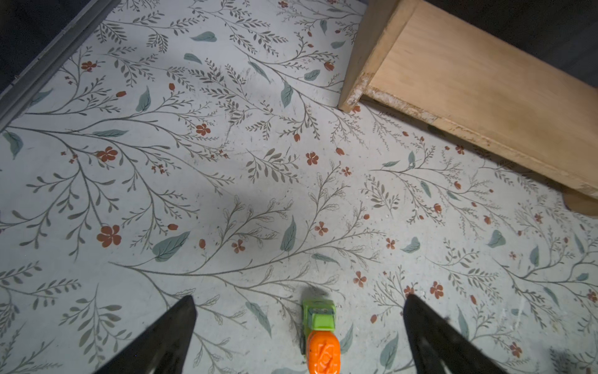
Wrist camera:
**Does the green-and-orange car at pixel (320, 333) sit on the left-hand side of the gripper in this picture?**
no

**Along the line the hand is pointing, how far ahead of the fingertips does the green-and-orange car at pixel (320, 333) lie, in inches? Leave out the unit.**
1.5

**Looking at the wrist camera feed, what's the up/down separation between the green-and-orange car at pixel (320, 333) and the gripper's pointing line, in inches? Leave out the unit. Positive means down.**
3.3

